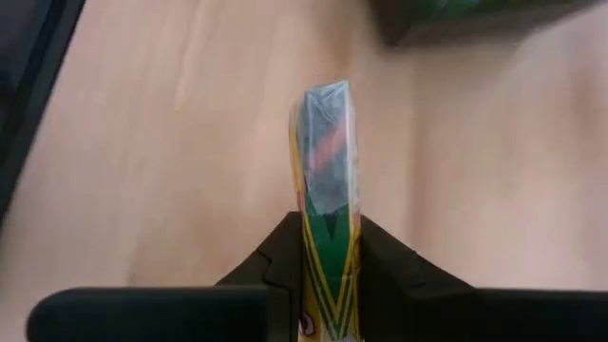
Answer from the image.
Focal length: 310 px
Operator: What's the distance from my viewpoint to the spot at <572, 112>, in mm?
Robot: 213mm
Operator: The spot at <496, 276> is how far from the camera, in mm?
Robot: 177mm
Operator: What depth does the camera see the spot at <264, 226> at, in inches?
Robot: 6.3in
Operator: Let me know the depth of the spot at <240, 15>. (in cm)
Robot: 18.2cm
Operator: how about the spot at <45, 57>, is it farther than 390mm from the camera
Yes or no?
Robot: no
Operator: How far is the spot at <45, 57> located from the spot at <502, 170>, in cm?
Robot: 26.6cm
